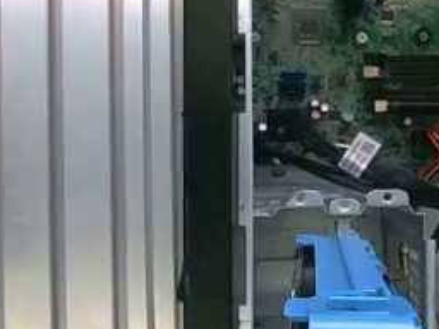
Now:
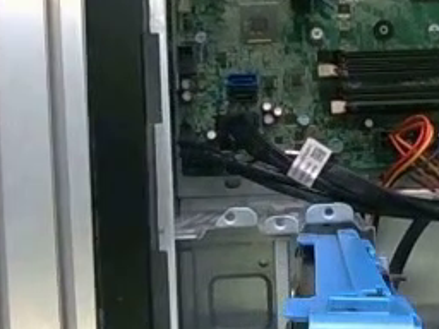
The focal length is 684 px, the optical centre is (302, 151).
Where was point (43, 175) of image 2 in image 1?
[102, 159]
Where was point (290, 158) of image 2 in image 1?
[341, 150]
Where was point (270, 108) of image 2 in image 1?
[317, 105]
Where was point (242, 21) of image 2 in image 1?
[293, 23]
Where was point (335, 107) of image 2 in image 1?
[378, 105]
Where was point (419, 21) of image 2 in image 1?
out of view
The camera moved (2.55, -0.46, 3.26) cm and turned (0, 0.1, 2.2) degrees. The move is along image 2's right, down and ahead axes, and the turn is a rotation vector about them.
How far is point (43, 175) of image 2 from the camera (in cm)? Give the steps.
Match in image 1: (102, 159)
Lens distortion: small
With the camera's turn undone = (102, 159) rotated by (0, -0.1, -2.2) degrees = (101, 167)
Parallax in x = 101 - 43 = 58 px
Pixels from centre = 101 - 302 = -201 px
Depth = (focal length * move right - pixels from centre * move ahead) / parallax = (684 * 2.55 - (-201) * 3.26) / 58 = (1744.2 - (-655.26)) / 58 = 2399.46 / 58 = 41.4 cm
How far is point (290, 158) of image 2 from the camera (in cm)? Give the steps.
Match in image 1: (341, 150)
Lens distortion: small
With the camera's turn undone = (341, 150) rotated by (0, -0.1, -2.2) degrees = (340, 149)
Parallax in x = 340 - 290 = 50 px
Pixels from centre = 340 - 302 = 38 px
Depth = (focal length * move right - pixels from centre * move ahead) / parallax = (684 * 2.55 - 38 * 3.26) / 50 = (1744.2 - 123.88) / 50 = 1620.32 / 50 = 32.4 cm
